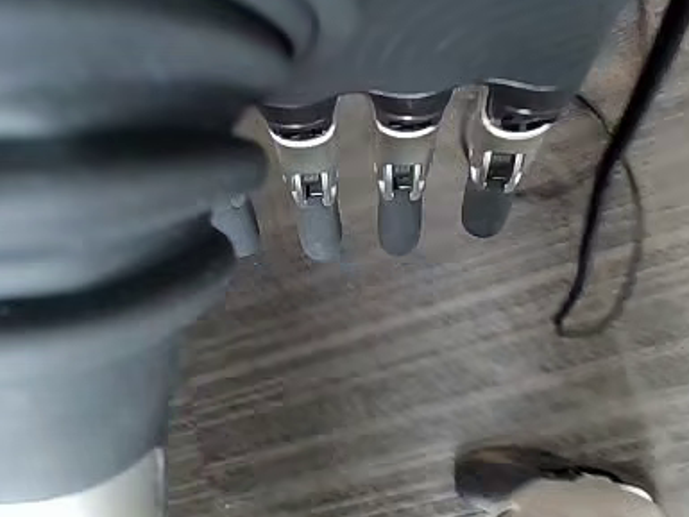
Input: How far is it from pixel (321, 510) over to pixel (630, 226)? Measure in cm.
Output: 44.8cm
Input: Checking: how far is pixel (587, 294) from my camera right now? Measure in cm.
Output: 58.8cm
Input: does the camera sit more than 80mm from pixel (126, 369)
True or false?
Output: false
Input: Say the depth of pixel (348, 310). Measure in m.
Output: 0.639m
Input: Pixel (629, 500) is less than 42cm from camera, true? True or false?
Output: true
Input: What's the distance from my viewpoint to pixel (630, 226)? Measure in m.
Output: 0.591m
